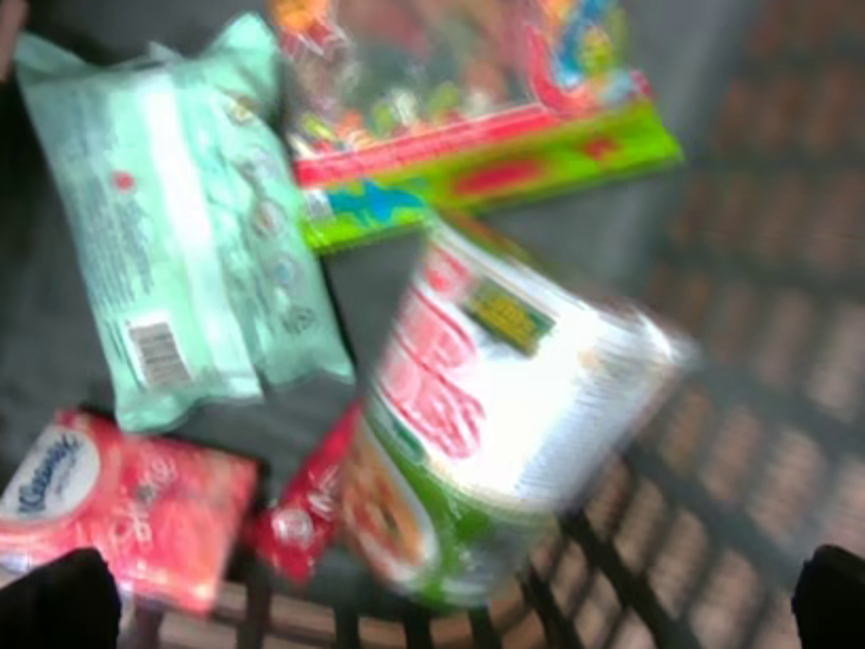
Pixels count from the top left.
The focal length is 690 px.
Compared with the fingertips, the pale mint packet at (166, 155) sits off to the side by 9.3 centimeters to the left.
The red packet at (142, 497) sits 22.9 centimeters from the camera.
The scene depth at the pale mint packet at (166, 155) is 21.5 centimeters.
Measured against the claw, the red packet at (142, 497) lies left.
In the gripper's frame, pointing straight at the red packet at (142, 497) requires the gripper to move down.
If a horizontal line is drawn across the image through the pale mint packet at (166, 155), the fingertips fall below it.
